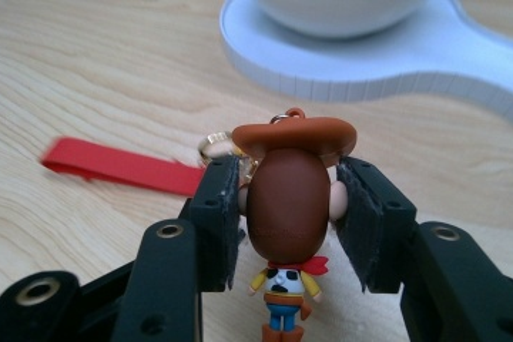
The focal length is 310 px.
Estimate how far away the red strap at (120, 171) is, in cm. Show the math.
Real size ≈ 1.7 cm
Opposite edges: (118, 183), (126, 151)
Size in the image = √((126 − 118)² + (183 − 151)²) = 33 px
Depth = focal length × real size / size in the image = 310 × 1.7 / 33 = 16.0 cm
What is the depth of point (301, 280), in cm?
7.5
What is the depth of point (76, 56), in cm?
23.9
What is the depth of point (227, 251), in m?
0.08
